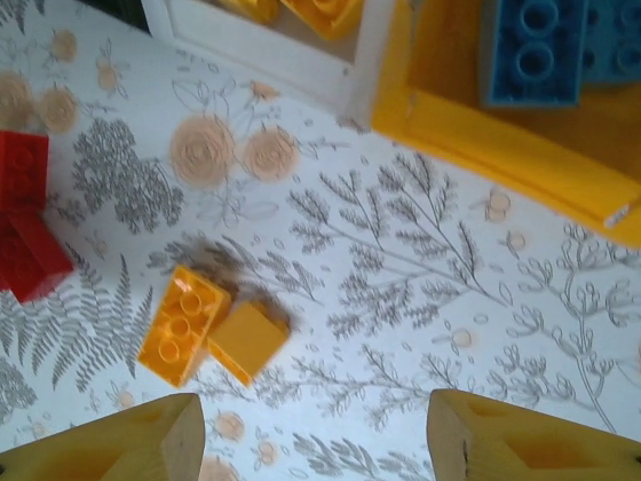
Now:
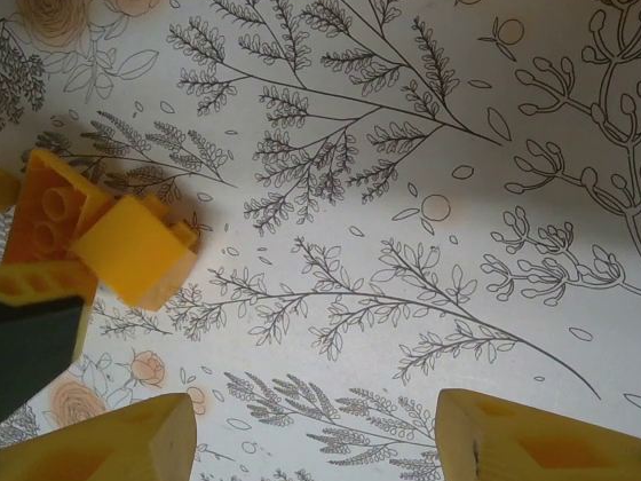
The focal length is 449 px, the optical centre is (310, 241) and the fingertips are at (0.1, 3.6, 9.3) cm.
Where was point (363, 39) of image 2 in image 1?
[425, 228]
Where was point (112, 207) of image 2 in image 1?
[232, 308]
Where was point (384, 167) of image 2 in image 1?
[430, 308]
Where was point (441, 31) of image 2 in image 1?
[475, 232]
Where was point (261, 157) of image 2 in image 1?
[345, 288]
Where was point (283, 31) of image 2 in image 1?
[372, 212]
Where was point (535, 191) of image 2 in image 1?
[524, 337]
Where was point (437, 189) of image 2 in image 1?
[463, 327]
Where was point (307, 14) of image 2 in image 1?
[390, 205]
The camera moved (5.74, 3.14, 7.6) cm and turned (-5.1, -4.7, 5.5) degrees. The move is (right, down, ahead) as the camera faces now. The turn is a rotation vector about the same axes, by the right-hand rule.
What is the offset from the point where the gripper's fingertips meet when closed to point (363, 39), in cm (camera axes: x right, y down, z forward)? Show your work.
In image 1: (425, 228)
Lens distortion: small
Without the rotation = (425, 228) rotated by (5.1, 4.7, -5.5) degrees = (462, 174)
Disparity in y = 174 - 39 = 135 px
Pixels from centre = 174 - 241 = -67 px
Depth = (focal length * move down - pixels from centre * move ahead) / disparity = (449 * 3.14 - (-67) * 7.6) / 135 = (1409.86 - (-509.2)) / 135 = 1919.06 / 135 = 14.2 cm
Right of the camera = (x - centre x) * depth / focal length = (363 - 310) * 14.2 / 449 = 1.7 cm
Down from the camera = (y - centre y) * depth / focal length = (39 - 241) * 14.2 / 449 = -6.4 cm
Offset = (right, down, depth) - fingertips = (1.7, -6.4, 14.2) - (0.1, 3.6, 9.3) = (1.6, -10.0, 4.9) cm
Between the fingers? no
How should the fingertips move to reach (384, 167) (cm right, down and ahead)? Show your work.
In image 1: (430, 308)
Lens distortion: small
Without the rotation = (430, 308) rotated by (5.1, 4.7, -5.5) degrees = (473, 255)
Disparity in x = 473 - 384 = 89 px
Pixels from centre = 473 - 310 = 163 px
Depth = (focal length * move right - pixels from centre * move ahead) / disparity = (449 * 5.74 - 163 * 7.6) / 89 = (2577.26 - 1238.8) / 89 = 1338.46 / 89 = 15.0 cm
Right of the camera = (x - centre x) * depth / focal length = (384 - 310) * 15.0 / 449 = 2.5 cm
Down from the camera = (y - centre y) * depth / focal length = (167 - 241) * 15.0 / 449 = -2.5 cm
Offset = (right, down, depth) - fingertips = (2.5, -2.5, 15.0) - (0.1, 3.6, 9.3) = (2.4, -6.1, 5.7) cm
Between the fingers? no
